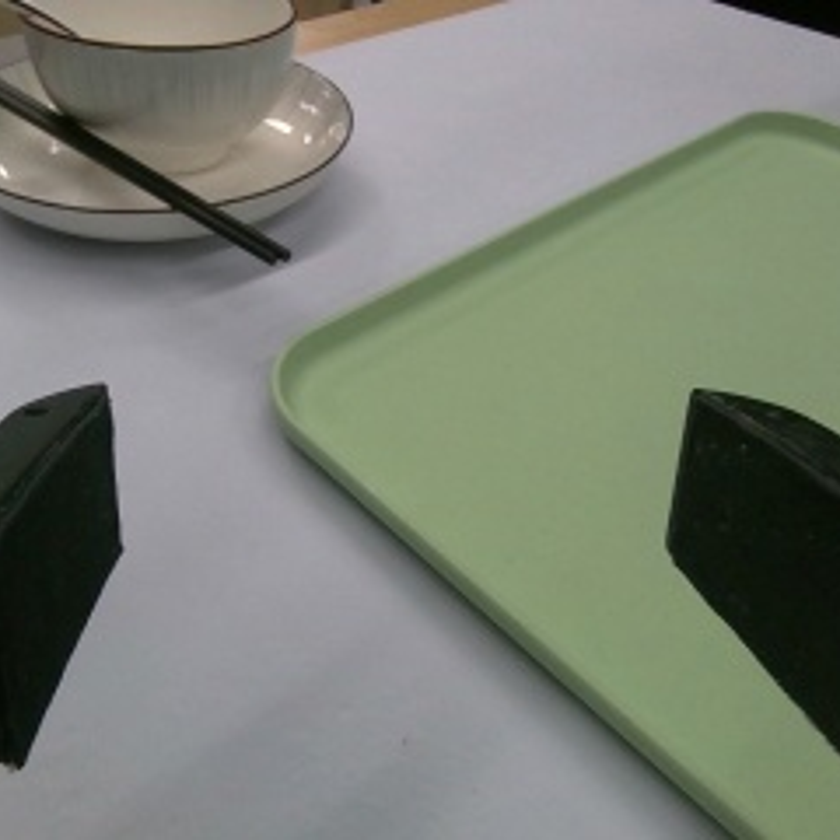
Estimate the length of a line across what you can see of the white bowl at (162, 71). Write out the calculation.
Actual size ≈ 9.8 cm
Edge pixels: (43, 85), (281, 85)
Size in pixels = 281 - 43 = 238 px
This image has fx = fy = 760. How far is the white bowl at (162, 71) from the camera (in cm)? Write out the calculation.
Depth = focal length · actual size / size in pixels = 760 · 9.8 / 238 = 31.3 cm
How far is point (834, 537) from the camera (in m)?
0.07
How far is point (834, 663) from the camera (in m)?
0.07
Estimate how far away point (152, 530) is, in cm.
21.6
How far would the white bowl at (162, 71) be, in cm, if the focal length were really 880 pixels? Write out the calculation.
Depth = focal length · actual size / size in pixels = 880 · 9.8 / 238 = 36.2 cm
